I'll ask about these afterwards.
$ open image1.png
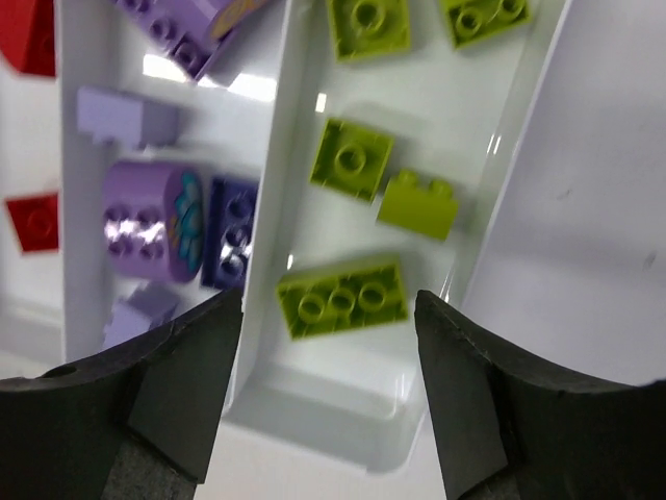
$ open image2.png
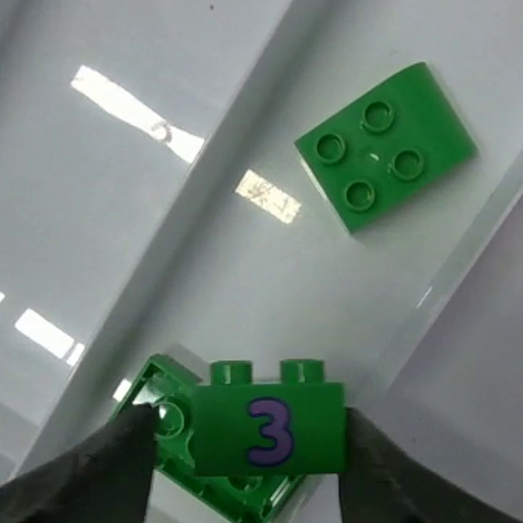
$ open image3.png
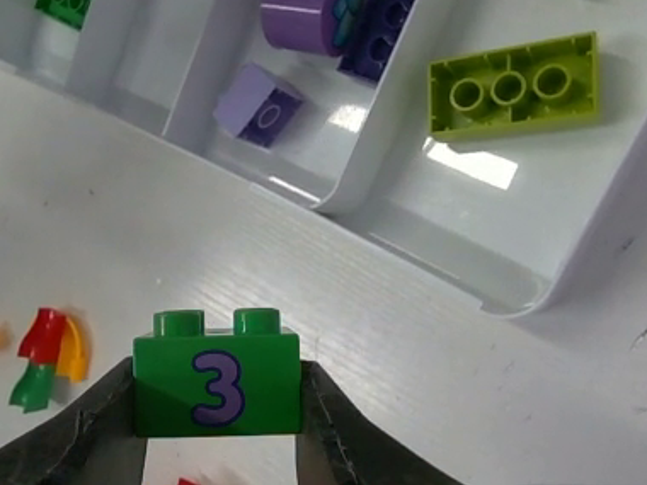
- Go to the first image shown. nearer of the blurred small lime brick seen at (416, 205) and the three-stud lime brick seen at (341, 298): The blurred small lime brick.
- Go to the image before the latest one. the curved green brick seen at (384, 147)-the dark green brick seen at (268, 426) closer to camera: The dark green brick.
